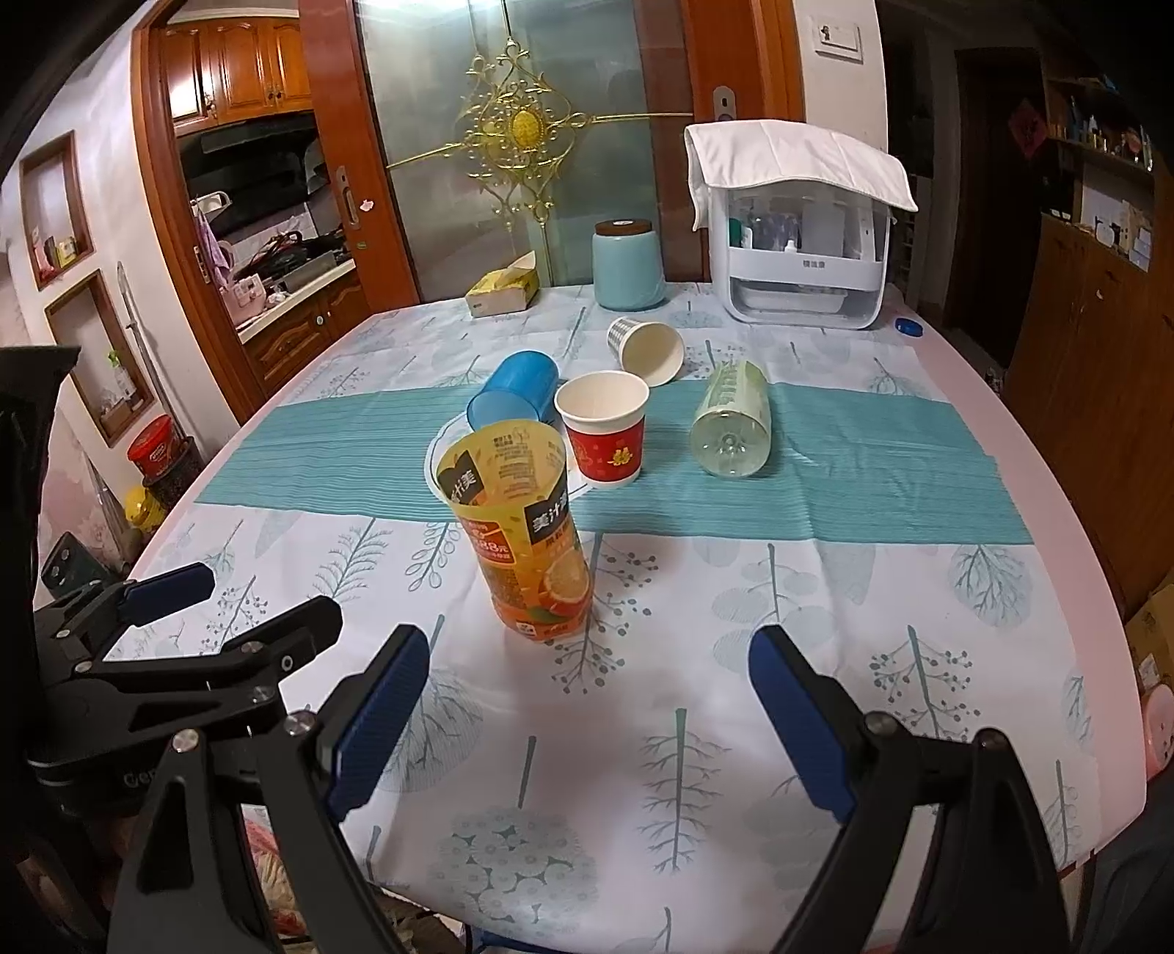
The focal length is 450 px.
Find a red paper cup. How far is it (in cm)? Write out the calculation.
Location: (601, 405)
Endpoints: (592, 484), (604, 371)
Apparent span = √((604 − 592)² + (484 − 371)²) = 114 px
True span ≈ 9.1 cm
Depth = focal length × true span / apparent span = 450 × 9.1 / 114 = 35.9 cm
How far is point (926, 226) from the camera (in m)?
1.759
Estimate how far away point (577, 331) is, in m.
0.593
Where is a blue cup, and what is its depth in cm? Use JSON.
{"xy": [519, 392], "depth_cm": 38.0}
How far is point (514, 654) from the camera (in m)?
0.265
